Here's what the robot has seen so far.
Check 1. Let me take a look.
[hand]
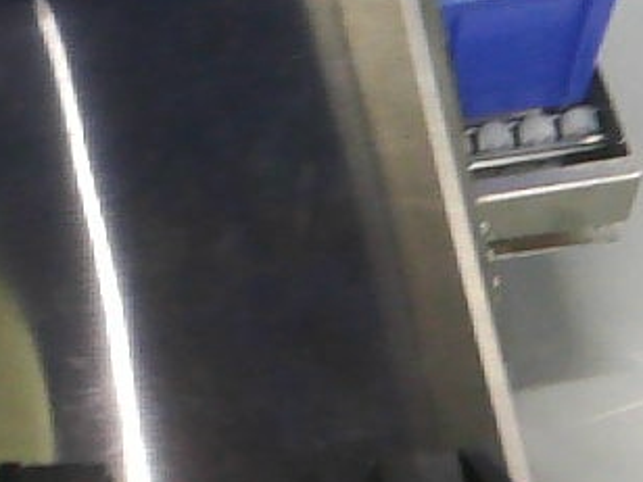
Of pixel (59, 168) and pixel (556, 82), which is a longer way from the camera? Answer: Of the pair pixel (59, 168) and pixel (556, 82), the one farther out is pixel (556, 82).
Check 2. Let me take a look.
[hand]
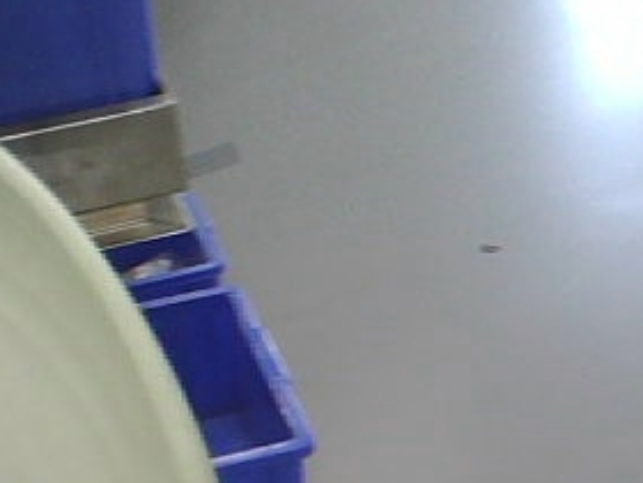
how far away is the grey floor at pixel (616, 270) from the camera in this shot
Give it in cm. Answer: From the look of it, the grey floor at pixel (616, 270) is 179.0 cm from the camera.
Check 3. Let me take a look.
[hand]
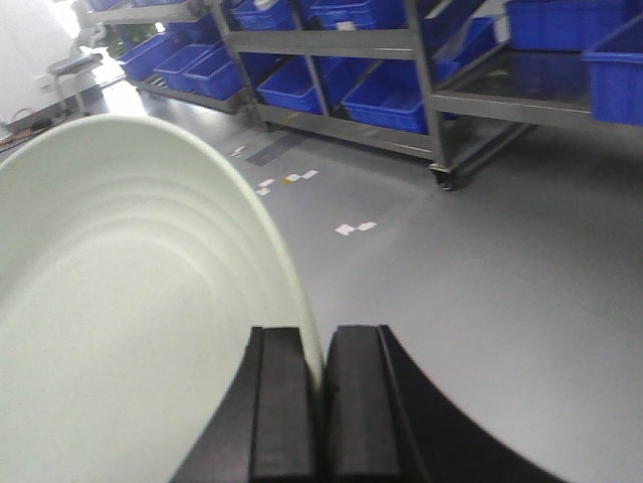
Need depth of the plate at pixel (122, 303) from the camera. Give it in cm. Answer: The depth at the plate at pixel (122, 303) is 19.4 cm.
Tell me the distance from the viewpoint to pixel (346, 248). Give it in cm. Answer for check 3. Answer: Pixel (346, 248) lies at roughly 176.8 cm from the camera.
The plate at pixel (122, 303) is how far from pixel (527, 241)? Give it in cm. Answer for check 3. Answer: The actual distance between pixel (527, 241) and the plate at pixel (122, 303) is close to 151.0 cm.
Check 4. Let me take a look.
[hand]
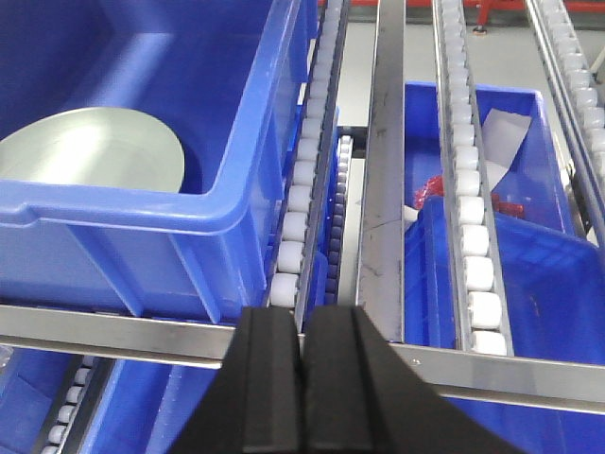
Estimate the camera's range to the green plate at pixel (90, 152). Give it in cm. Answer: From where the picture was taken, the green plate at pixel (90, 152) is about 50.4 cm away.
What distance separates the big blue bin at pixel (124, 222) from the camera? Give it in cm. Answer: The range from the camera to the big blue bin at pixel (124, 222) is 25.4 cm.
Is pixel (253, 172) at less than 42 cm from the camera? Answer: yes
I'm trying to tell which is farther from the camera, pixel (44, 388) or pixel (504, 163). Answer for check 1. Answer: Of the two, pixel (44, 388) and pixel (504, 163), the farther is pixel (504, 163).
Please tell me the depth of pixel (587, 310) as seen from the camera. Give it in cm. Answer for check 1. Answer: The depth of pixel (587, 310) is 102.9 cm.
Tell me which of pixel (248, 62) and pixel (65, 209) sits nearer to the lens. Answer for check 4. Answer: Of pixel (65, 209) and pixel (248, 62), the one nearer the lens is pixel (65, 209).
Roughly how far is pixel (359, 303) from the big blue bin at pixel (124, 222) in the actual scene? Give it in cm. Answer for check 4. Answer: The big blue bin at pixel (124, 222) lies at a distance from pixel (359, 303) of about 18.5 cm.
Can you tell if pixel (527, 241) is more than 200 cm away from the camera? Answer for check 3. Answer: no
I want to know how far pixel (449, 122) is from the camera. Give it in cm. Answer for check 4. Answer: Pixel (449, 122) is at a depth of 54.8 cm.
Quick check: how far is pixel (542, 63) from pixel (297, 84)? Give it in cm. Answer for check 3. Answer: The 3D distance between pixel (542, 63) and pixel (297, 84) comes to 138.6 cm.
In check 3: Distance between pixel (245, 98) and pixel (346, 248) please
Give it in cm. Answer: Pixel (346, 248) lies at a distance from pixel (245, 98) of about 146.3 cm.
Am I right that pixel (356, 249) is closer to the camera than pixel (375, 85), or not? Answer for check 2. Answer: yes
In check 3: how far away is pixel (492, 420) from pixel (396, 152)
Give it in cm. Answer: Pixel (492, 420) lies at a distance from pixel (396, 152) of about 136.6 cm.
